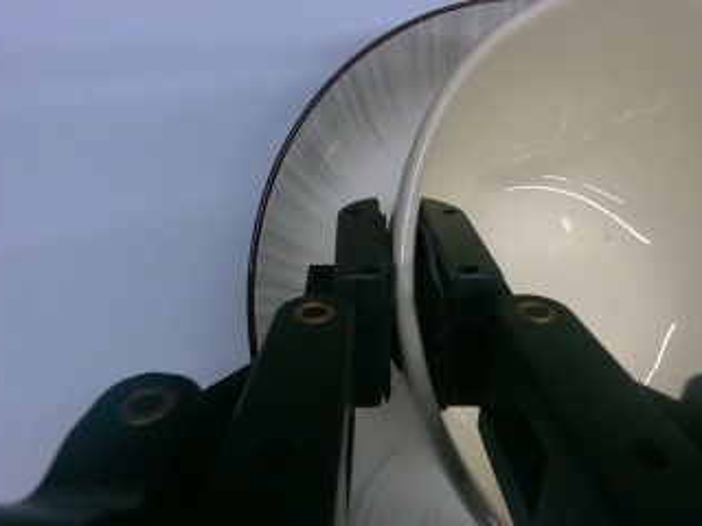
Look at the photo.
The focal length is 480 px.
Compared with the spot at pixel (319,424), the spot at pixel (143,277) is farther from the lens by 8.3 centimeters.
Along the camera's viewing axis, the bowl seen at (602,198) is 15.6 centimeters out.
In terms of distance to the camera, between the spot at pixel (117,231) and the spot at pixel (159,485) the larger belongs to the spot at pixel (117,231).
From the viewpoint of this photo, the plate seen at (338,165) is 13.6 centimeters away.
